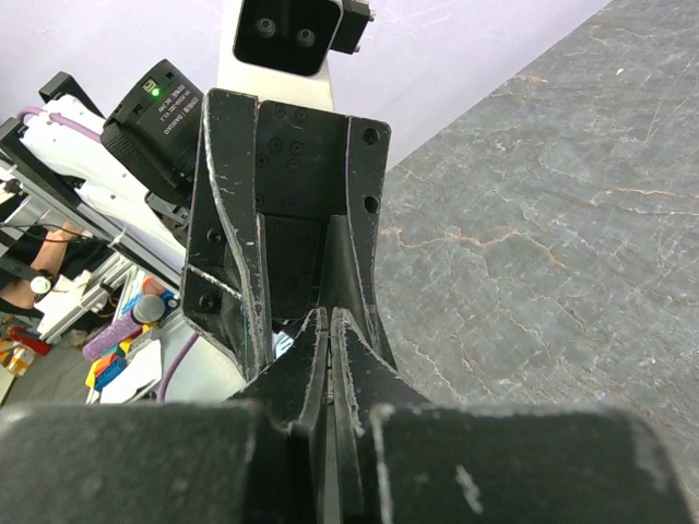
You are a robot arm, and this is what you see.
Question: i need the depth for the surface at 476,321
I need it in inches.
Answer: 17.5 in.

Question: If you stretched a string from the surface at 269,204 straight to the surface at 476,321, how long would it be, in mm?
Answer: 290 mm.

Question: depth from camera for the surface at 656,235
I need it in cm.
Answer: 39.0 cm.

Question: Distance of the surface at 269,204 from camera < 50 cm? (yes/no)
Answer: Yes.

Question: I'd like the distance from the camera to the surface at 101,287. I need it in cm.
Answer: 124.3 cm.

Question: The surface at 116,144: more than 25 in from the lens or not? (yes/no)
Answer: No.

